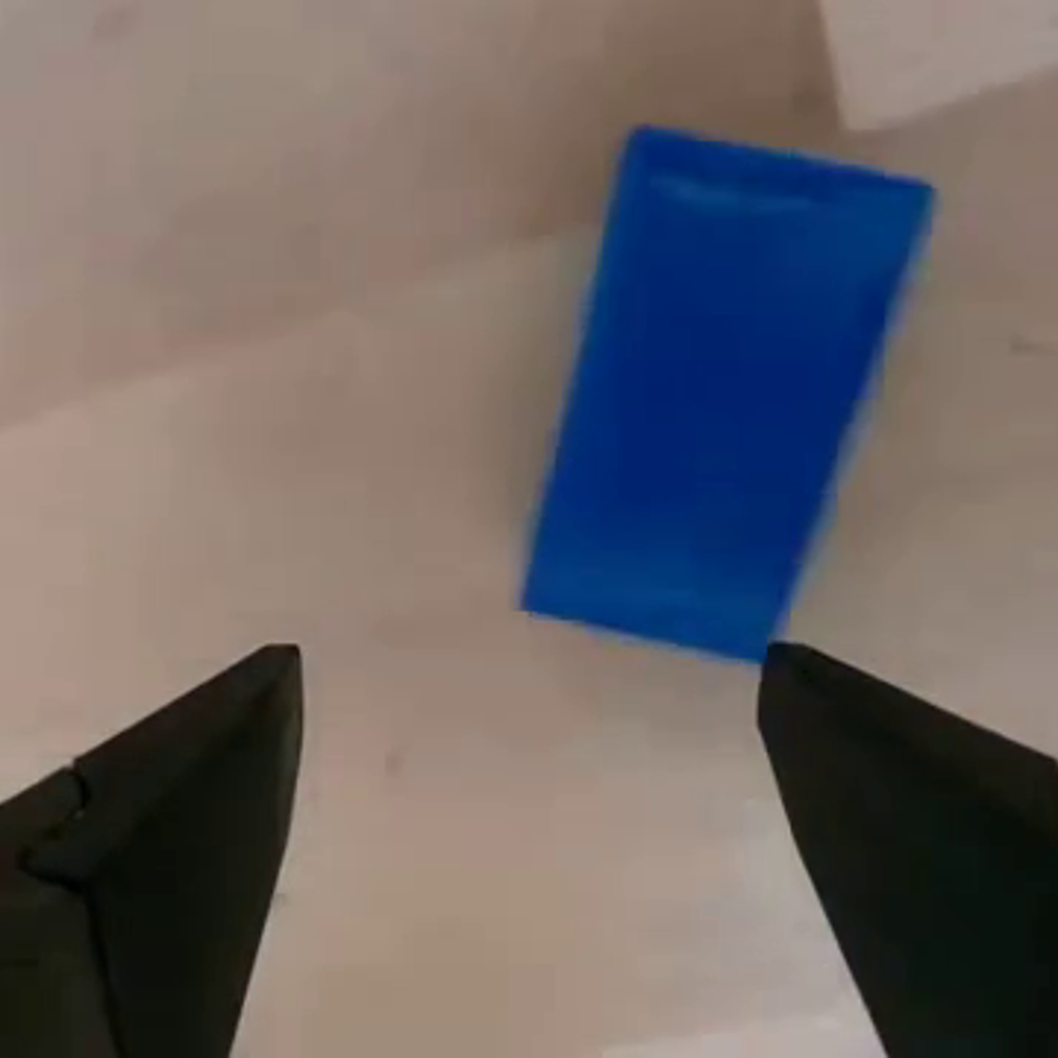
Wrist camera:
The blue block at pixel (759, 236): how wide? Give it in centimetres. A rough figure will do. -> 3 centimetres
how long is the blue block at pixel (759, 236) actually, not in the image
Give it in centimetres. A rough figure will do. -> 6 centimetres
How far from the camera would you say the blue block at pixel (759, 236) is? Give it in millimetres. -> 104 millimetres
